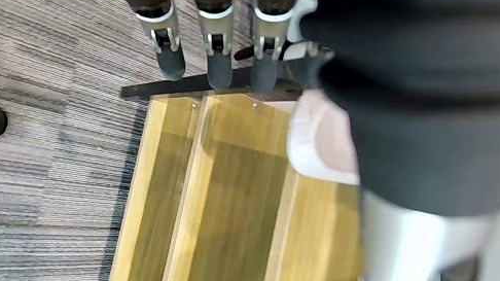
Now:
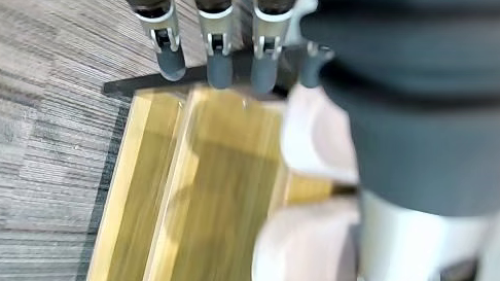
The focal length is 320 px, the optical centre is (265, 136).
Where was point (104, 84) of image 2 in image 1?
[122, 88]
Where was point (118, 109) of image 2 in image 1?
[136, 111]
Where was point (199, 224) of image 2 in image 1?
[214, 220]
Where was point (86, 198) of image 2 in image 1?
[109, 195]
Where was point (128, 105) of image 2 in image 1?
[144, 107]
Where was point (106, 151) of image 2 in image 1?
[126, 152]
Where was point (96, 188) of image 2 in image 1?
[117, 186]
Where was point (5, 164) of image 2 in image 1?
[35, 165]
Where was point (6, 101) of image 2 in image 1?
[34, 108]
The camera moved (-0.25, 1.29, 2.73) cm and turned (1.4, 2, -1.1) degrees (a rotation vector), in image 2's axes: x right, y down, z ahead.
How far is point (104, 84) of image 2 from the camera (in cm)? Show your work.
In image 1: (122, 88)
Lens distortion: small
Without the rotation = (122, 88) rotated by (-1.4, -2, 1.1) degrees = (110, 92)
Parallax in y = 92 - 84 = 8 px, too small to triangulate
Depth ≈ 59.4 cm
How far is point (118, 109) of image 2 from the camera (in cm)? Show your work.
In image 1: (136, 111)
Lens distortion: small
Without the rotation = (136, 111) rotated by (-1.4, -2, 1.1) degrees = (123, 116)
Parallax in y = 116 - 109 = 7 px, too small to triangulate
Depth ≈ 61.9 cm
